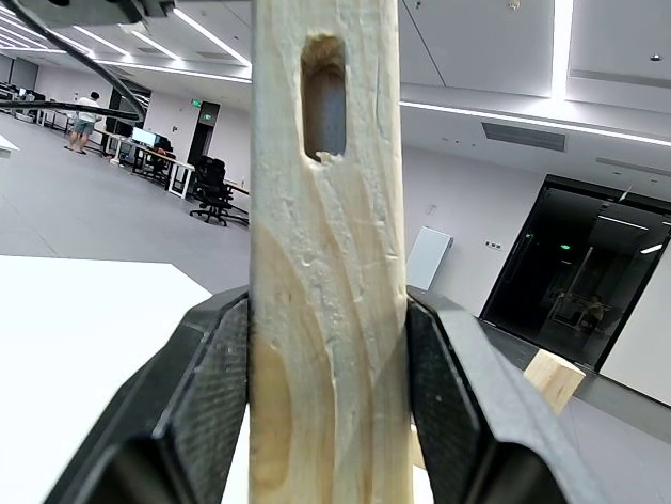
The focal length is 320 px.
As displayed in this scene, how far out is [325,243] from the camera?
0.262 feet

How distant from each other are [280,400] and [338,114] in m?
0.074

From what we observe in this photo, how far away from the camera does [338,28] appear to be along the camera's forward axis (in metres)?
0.084

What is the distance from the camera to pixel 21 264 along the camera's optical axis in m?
0.546

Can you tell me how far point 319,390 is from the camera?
77 mm

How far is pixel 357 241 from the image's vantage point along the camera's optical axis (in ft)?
0.262

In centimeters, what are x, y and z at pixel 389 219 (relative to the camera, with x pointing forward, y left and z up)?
(8.1, -1.4, 0.8)

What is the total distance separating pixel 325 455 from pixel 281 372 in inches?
0.92

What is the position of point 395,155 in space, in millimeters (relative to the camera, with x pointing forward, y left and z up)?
(83, -15, 24)

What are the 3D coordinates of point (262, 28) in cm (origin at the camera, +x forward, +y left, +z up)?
(8.5, 1.8, 5.6)

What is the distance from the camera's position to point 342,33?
0.276 feet

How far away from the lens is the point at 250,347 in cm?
8.0

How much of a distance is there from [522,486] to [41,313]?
58.9cm

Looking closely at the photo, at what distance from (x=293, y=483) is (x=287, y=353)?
0.033m

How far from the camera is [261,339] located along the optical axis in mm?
80

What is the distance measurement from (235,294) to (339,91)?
5.9 cm

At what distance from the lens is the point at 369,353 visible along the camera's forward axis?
0.078 m
